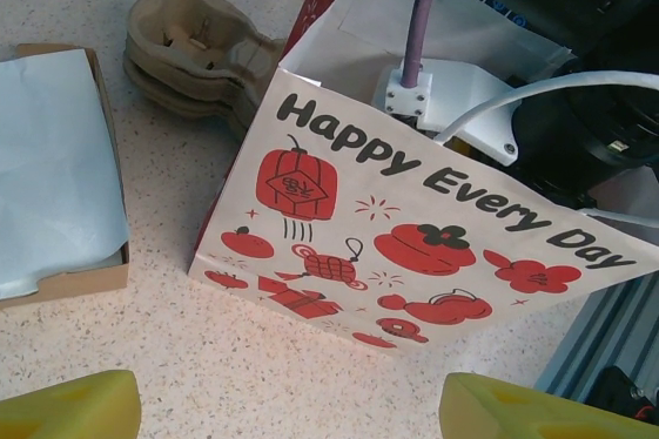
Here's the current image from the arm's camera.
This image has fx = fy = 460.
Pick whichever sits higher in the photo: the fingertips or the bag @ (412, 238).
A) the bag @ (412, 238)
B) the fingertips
A
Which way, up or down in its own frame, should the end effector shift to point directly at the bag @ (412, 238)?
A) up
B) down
B
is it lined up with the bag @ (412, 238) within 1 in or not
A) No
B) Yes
A
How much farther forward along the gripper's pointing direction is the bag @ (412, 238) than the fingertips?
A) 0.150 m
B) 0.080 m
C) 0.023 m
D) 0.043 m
A
